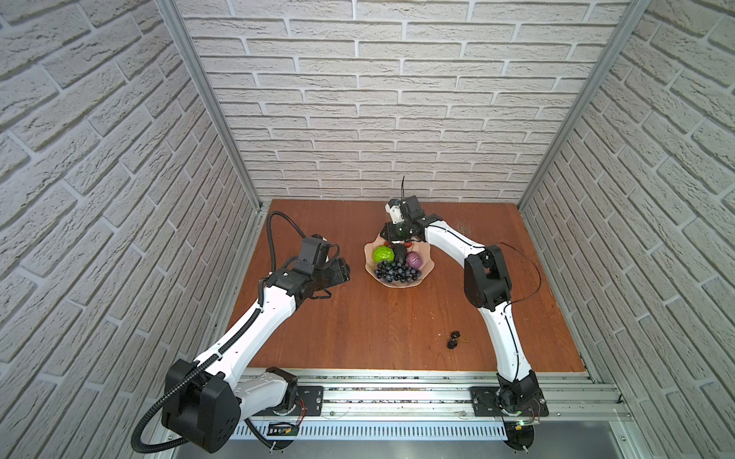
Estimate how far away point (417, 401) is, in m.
0.77
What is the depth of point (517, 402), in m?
0.67
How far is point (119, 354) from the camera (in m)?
0.59
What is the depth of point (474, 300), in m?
0.65
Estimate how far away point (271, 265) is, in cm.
63.6
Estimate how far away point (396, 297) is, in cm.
96.1
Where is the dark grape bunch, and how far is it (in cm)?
(390, 272), 91.9 cm
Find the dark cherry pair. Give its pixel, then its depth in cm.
(452, 343), 83.6 cm
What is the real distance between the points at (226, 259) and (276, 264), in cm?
51.4
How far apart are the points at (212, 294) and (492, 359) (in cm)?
93.0
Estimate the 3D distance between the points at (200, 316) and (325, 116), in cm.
77.7
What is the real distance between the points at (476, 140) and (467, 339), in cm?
71.7
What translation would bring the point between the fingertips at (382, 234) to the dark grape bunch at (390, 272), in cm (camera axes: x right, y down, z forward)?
2.6, 12.3, -12.6
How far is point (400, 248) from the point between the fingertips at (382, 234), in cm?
8.8
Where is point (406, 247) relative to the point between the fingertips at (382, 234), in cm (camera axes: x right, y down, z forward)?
9.2, 4.8, -0.2
